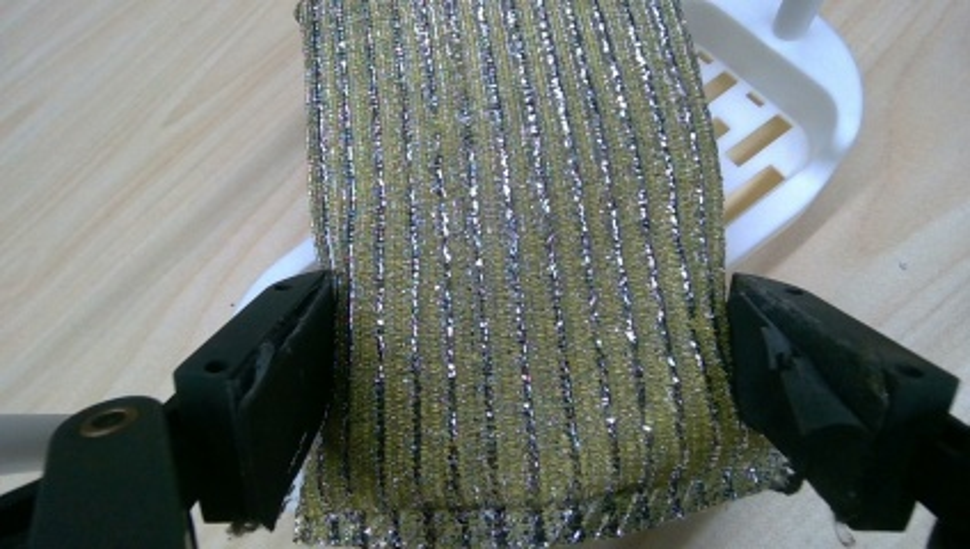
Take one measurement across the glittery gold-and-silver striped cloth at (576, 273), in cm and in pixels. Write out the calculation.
True span ≈ 7.0 cm
Endpoints: (339, 273), (721, 273)
Span in the image = 721 − 339 = 382 px
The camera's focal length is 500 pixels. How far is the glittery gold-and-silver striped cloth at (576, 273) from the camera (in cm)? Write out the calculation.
Depth = focal length × true span ÷ span in the image = 500 × 7.0 ÷ 382 = 9.2 cm
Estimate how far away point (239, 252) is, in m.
0.157
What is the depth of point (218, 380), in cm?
6.0
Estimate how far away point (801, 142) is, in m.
0.116
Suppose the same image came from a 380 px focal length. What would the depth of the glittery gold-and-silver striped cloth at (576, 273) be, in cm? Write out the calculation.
Depth = focal length × true span ÷ span in the image = 380 × 7.0 ÷ 382 = 7.0 cm
